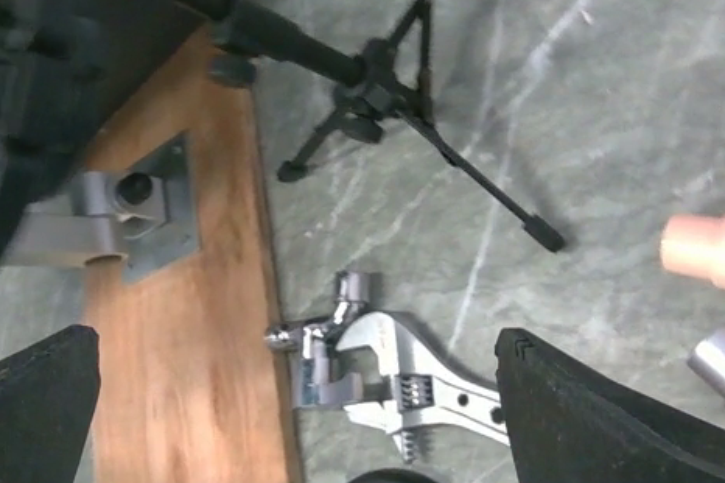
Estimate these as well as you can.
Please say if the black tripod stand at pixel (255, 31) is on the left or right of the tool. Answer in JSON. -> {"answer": "left"}
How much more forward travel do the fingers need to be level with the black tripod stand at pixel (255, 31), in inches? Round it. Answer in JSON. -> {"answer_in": 7}
